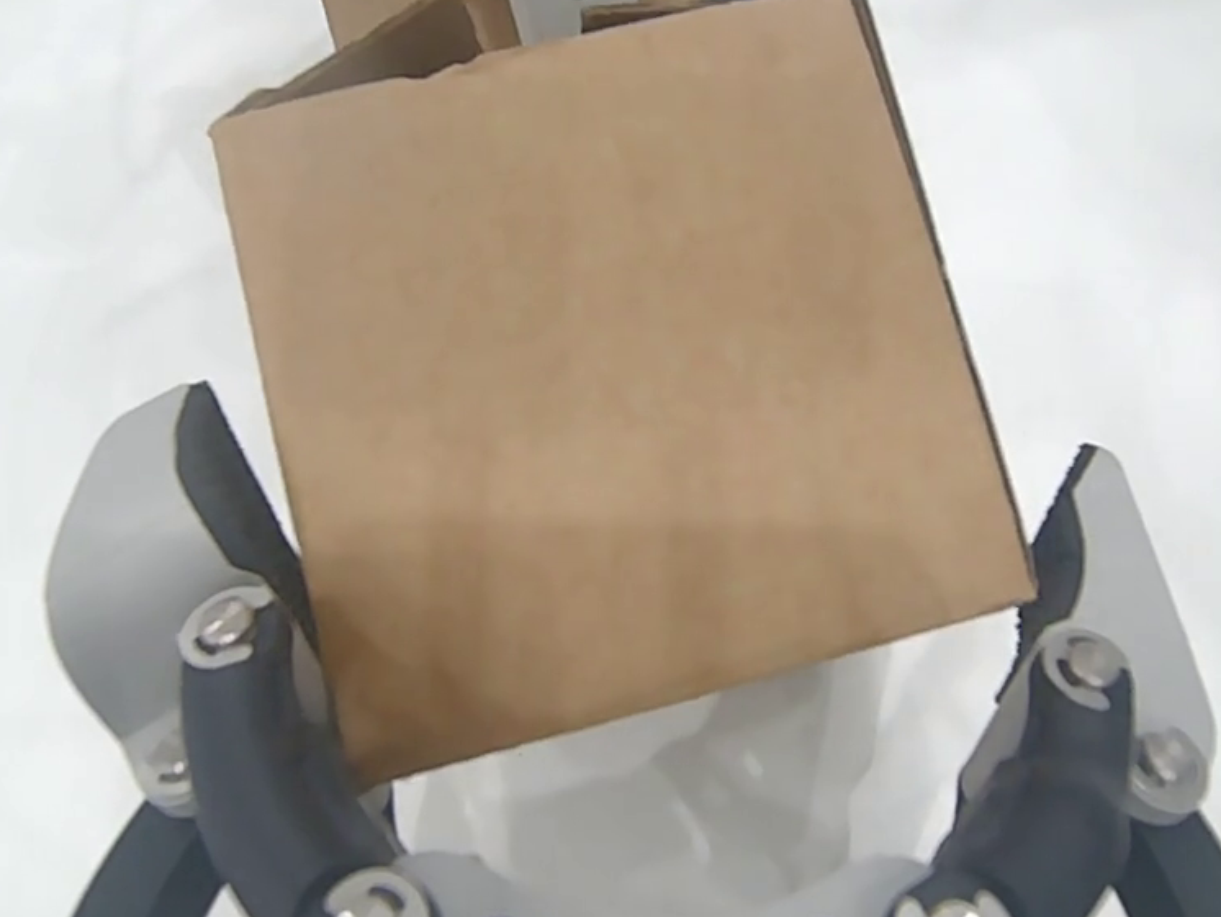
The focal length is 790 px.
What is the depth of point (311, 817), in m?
0.07
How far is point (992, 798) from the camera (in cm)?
7.2
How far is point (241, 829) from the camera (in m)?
0.07
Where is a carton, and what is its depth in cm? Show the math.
Location: (598, 352)
Edges: (250, 318), (904, 140)
Span in pixels = sqrt((904 - 250)^2 + (318 - 140)^2) = 678 px
Real span ≈ 8.3 cm
Depth = focal length * real span / span in pixels = 790 * 8.3 / 678 = 9.7 cm
